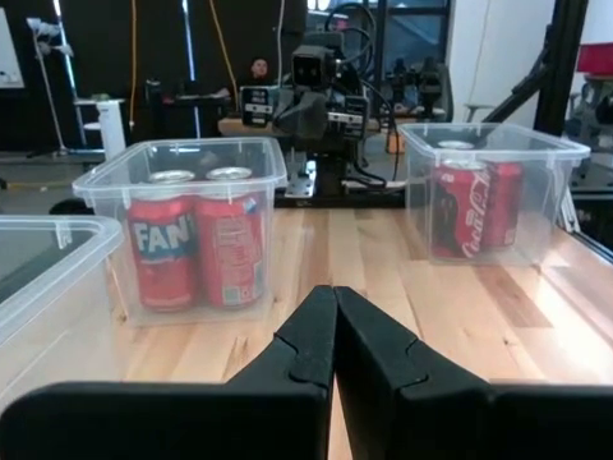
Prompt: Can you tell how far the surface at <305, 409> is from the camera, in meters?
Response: about 0.034 meters

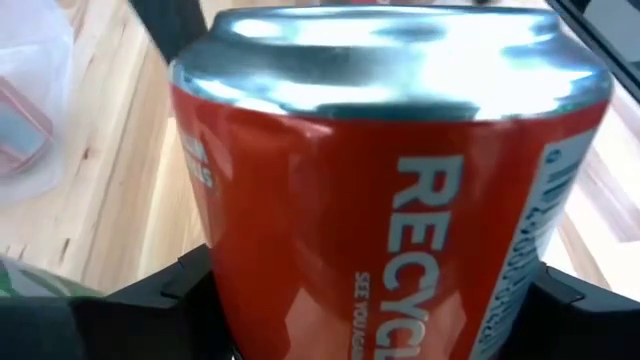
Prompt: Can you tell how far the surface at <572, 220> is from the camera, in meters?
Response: about 0.197 meters

